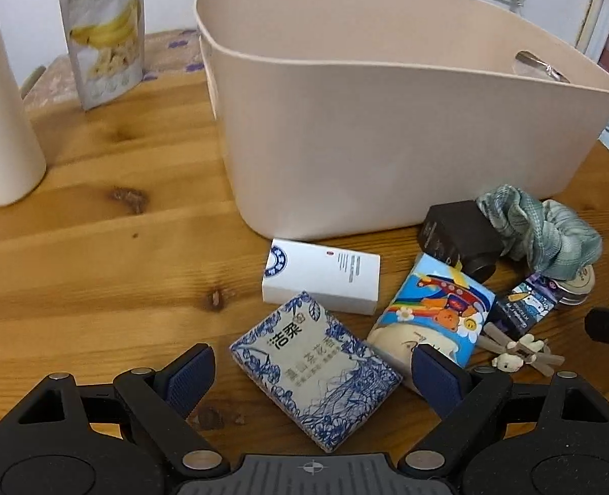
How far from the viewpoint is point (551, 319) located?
199 millimetres

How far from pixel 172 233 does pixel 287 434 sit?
14.0cm

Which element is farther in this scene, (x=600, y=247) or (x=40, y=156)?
(x=40, y=156)

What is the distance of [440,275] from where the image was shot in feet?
0.62

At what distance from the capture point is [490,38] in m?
0.31

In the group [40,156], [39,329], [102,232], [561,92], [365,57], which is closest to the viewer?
[561,92]

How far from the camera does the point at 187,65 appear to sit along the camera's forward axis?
0.40m

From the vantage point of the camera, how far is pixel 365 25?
0.30 metres

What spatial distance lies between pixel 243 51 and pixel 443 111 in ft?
0.68

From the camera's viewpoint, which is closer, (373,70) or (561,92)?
(373,70)

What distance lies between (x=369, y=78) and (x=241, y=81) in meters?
0.05

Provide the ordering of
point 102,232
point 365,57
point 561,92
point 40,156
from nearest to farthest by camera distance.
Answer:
point 561,92 → point 102,232 → point 40,156 → point 365,57

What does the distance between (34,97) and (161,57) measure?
0.582ft

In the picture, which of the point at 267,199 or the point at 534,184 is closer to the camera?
the point at 267,199

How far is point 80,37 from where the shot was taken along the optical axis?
0.898 feet

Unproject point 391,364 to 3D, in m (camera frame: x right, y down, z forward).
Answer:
(0.039, 0.053, 0.161)

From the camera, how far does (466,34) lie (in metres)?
0.32

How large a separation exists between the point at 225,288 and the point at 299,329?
5.8cm

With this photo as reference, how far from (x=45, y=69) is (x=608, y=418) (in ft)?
2.22

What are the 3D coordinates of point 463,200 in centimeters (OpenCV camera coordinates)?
(9.8, -3.0, 22.0)

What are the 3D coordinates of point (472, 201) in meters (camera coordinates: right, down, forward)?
(0.103, -0.029, 0.215)

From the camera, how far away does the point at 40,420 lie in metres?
0.07

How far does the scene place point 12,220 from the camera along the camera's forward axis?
230mm
